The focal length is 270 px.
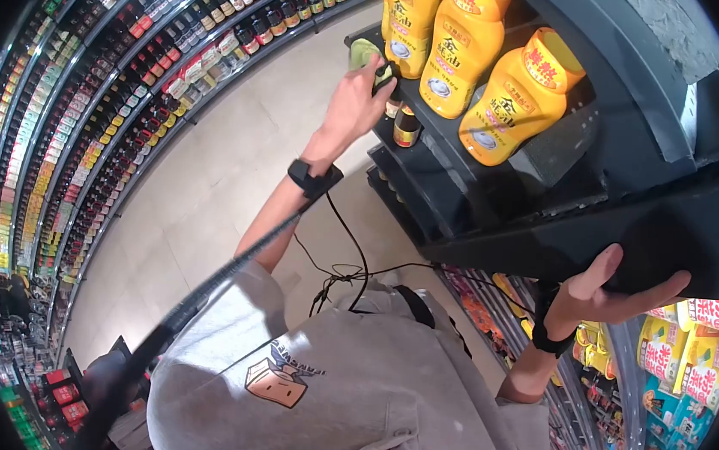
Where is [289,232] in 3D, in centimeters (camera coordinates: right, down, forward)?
(-10.6, 1.1, 39.0)

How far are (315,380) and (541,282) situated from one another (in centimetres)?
28.4

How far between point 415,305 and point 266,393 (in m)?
0.399

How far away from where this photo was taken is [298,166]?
1.117 ft

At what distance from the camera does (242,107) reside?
166.9 centimetres

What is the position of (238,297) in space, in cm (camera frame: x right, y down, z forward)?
(-14.8, 8.8, 28.9)

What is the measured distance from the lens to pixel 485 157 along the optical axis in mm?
322

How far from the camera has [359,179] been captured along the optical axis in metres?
1.658

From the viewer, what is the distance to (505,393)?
30.4 cm

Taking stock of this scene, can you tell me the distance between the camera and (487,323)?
1.007m

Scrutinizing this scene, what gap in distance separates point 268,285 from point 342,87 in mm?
291

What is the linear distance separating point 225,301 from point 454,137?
37.1 cm

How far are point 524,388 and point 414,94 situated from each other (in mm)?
466

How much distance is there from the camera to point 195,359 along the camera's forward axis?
0.176m

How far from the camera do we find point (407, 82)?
0.363m

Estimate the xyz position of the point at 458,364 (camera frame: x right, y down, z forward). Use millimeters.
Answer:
(148, 210, 340)

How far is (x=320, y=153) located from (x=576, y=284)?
1.045 ft

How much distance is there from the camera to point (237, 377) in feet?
0.593
